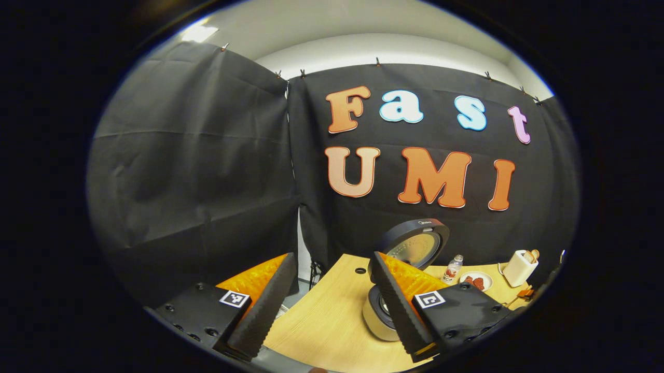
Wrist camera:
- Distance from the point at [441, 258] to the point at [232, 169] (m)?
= 1.193
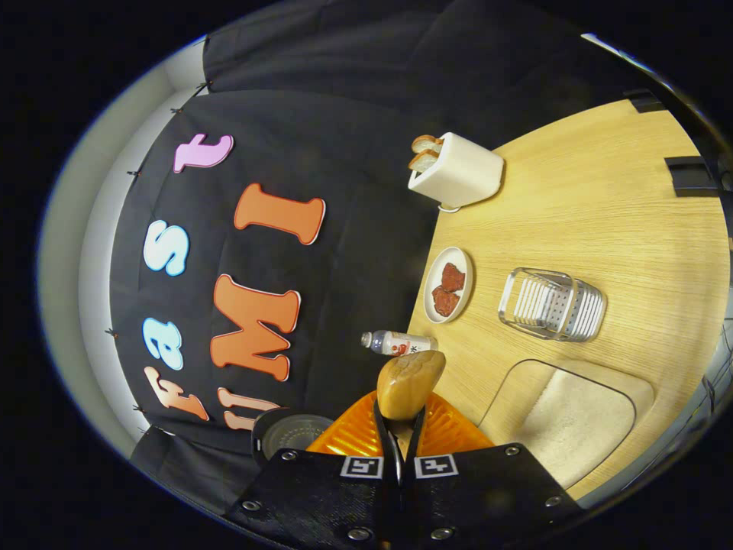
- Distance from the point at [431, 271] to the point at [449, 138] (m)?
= 0.414
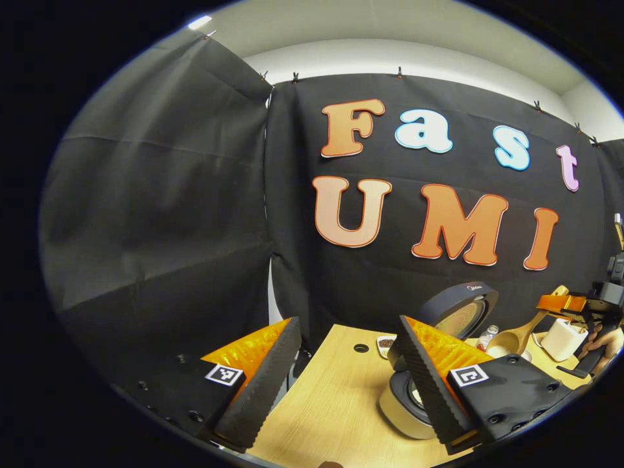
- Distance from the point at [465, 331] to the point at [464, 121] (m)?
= 0.874
